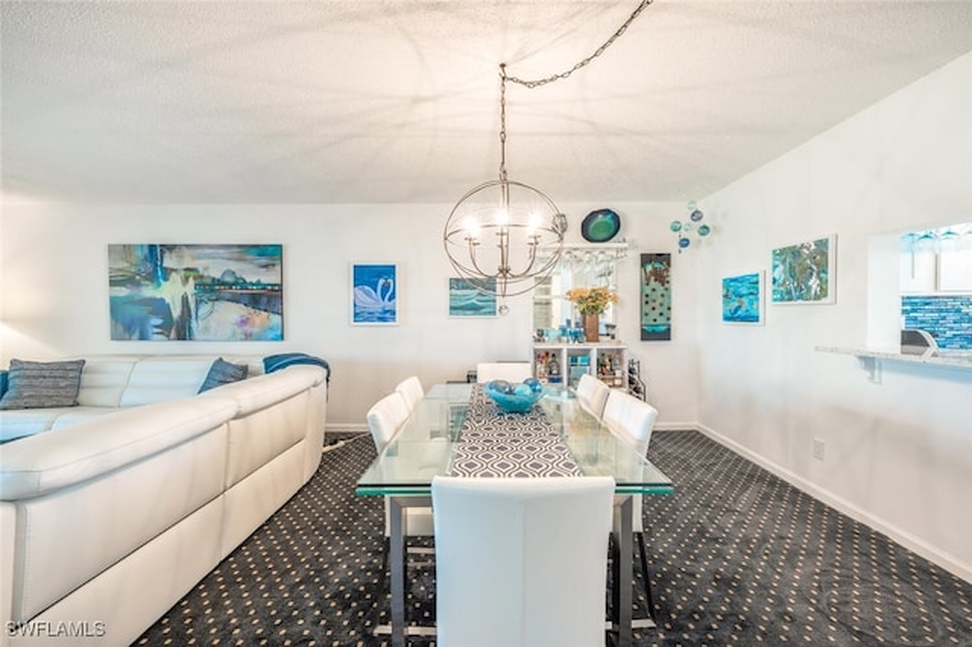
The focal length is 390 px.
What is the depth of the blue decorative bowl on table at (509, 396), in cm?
214.5
